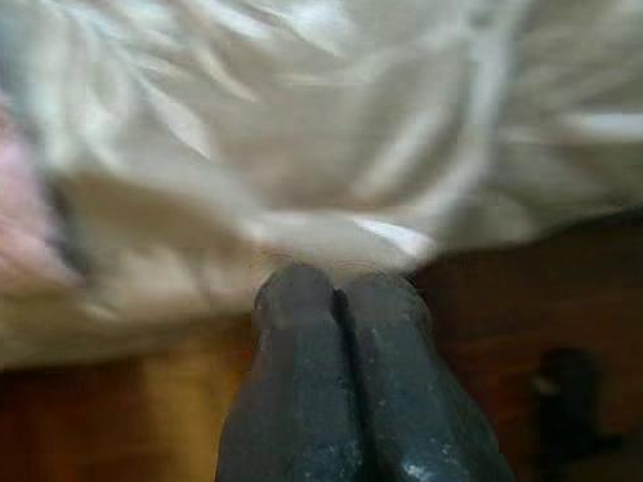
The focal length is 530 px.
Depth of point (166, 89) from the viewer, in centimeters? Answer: Point (166, 89) sits about 25.1 cm away.
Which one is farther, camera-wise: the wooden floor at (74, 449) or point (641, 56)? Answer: The wooden floor at (74, 449) is further.
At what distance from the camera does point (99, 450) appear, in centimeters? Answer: That's 82.0 cm.
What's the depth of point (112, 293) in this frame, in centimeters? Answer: Somewhere near 26.3 cm.
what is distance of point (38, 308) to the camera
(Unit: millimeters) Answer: It's 263 mm away.
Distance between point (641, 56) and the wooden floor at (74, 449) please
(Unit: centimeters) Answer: About 90.8 cm apart.
